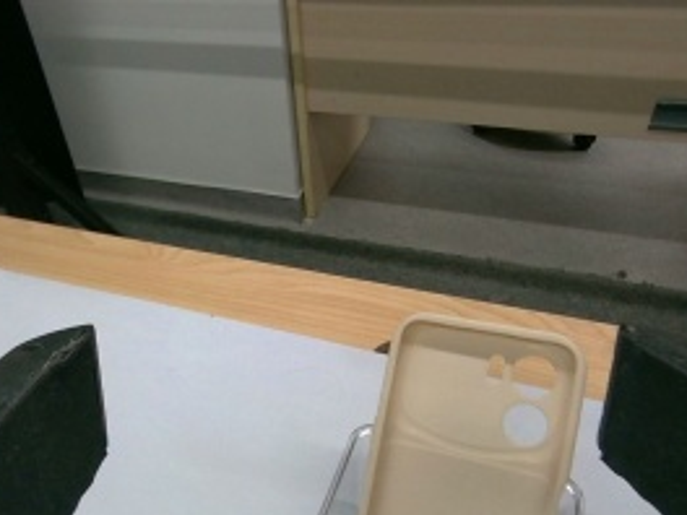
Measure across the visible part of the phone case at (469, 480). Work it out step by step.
True span ≈ 7.9 cm
Opposite edges: (369, 463), (559, 497)
Apparent span = √((559 − 369)² + (497 − 463)²) = 193 px
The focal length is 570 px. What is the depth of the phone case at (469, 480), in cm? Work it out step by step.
Distance = focal length × true span ÷ apparent span = 570 × 7.9 ÷ 193 = 23.3 cm
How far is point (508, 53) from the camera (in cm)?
119.1
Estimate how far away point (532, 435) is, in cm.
23.9
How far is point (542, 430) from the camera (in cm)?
23.8
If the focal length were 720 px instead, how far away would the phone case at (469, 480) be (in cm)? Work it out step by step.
Distance = focal length × true span ÷ apparent span = 720 × 7.9 ÷ 193 = 29.5 cm
